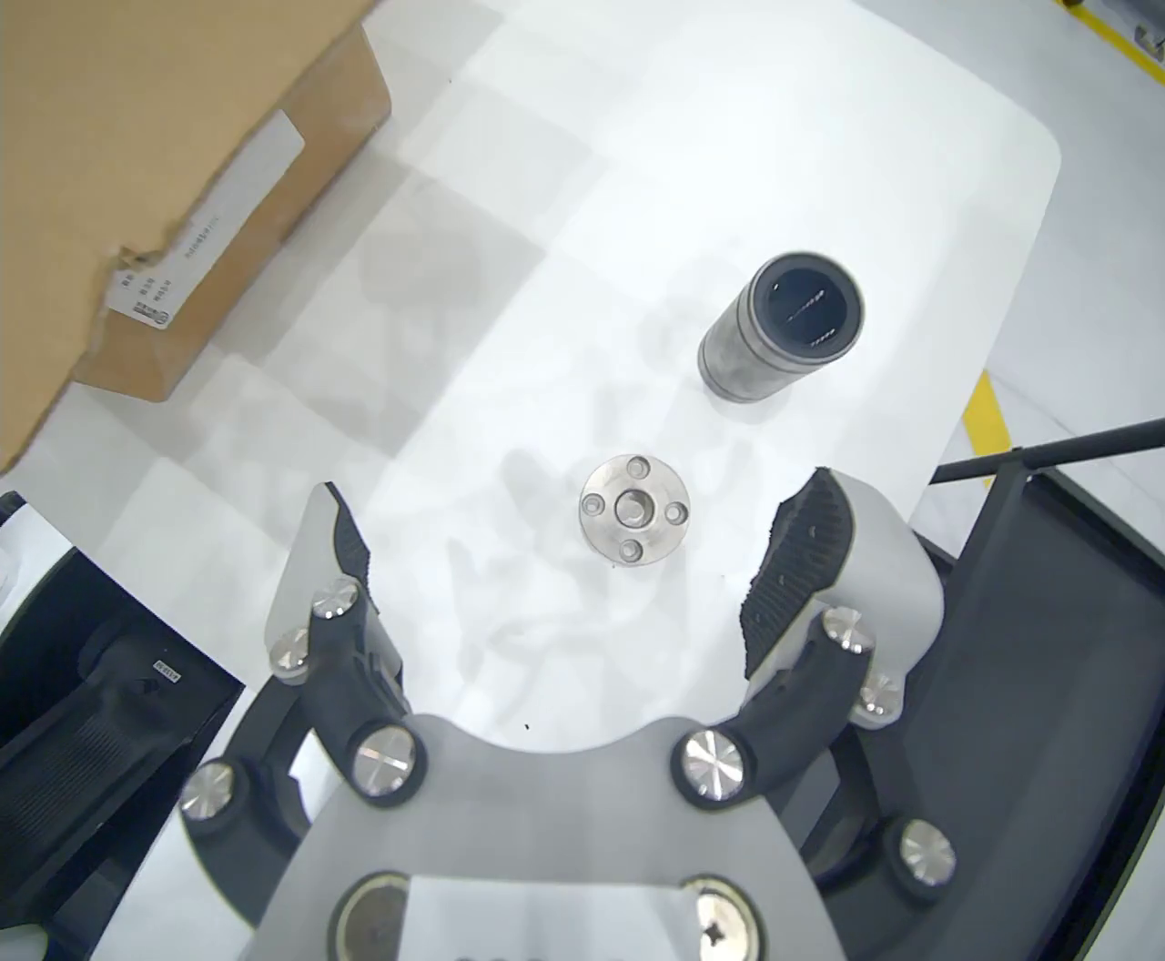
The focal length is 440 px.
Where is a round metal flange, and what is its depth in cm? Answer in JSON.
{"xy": [633, 505], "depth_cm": 22.8}
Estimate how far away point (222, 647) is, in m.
0.236
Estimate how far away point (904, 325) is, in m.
0.255
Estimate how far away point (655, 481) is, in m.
0.228
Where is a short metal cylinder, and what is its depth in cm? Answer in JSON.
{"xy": [795, 318], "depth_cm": 20.3}
